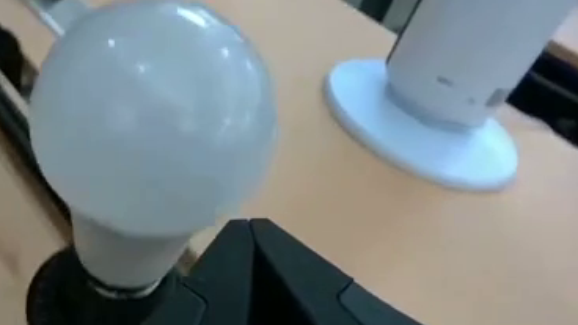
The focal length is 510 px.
The distance between the lens and the spot at [530, 189] is 77.0 centimetres.
The distance between the lens and the spot at [514, 54] is 66.0 centimetres.
The distance between the lens and the spot at [393, 151] is 67.4 centimetres.
The distance between the lens and the spot at [289, 145] is 63.5 centimetres.
The distance between the lens and the spot at [340, 319] is 6.7 centimetres.
The distance between the lens and the spot at [556, 57] is 142.1 centimetres.
The distance between the camera and the spot at [13, 24] comes out to 61.3 centimetres.
